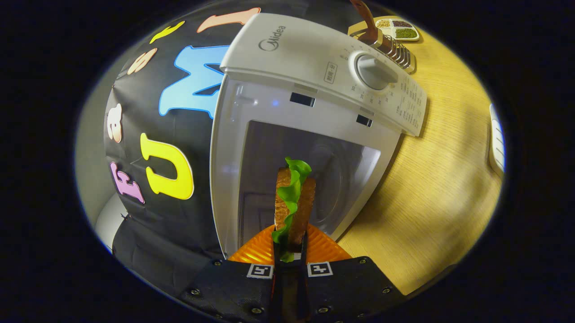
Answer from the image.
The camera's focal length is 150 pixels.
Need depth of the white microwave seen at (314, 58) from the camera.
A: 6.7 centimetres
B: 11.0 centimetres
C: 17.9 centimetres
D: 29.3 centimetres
A
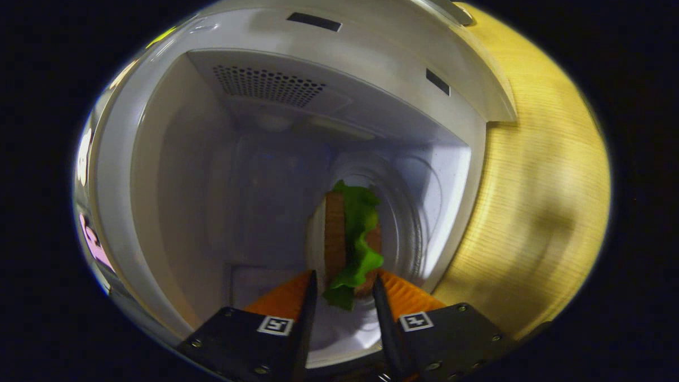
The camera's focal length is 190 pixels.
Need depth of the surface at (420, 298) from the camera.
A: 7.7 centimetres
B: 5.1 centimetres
A
